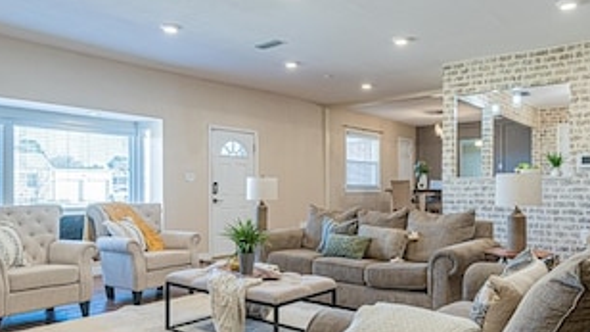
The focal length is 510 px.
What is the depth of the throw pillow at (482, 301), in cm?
184.2
